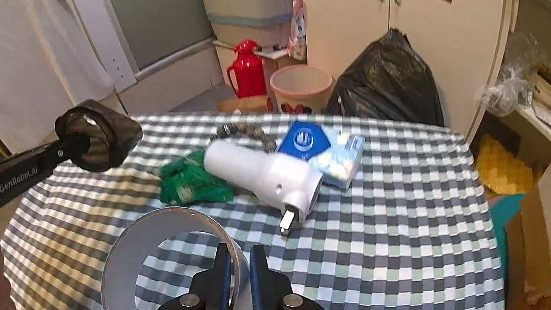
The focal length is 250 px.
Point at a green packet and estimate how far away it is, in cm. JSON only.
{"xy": [191, 186], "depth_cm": 21.7}
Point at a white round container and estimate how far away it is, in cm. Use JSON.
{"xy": [117, 259], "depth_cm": 13.6}
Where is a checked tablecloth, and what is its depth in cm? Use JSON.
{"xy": [382, 259], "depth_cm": 15.9}
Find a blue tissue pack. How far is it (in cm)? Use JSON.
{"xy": [321, 149], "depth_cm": 21.5}
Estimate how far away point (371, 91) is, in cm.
60.0
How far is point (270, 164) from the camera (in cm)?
18.9
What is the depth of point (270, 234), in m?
0.20
